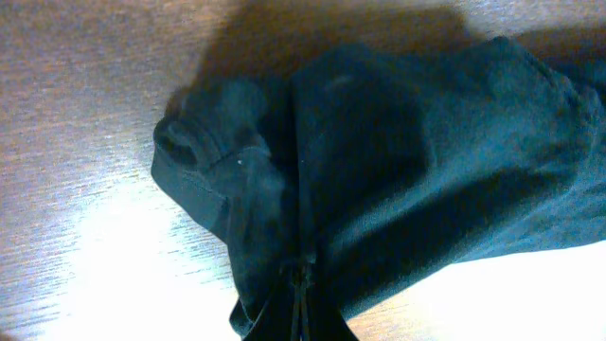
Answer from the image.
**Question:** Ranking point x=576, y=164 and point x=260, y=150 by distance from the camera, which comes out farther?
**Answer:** point x=576, y=164

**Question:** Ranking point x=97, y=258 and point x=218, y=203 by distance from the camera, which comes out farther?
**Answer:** point x=97, y=258

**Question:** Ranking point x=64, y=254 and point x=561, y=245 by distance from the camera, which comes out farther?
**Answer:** point x=561, y=245

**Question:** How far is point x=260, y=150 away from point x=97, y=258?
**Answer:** about 12.0cm

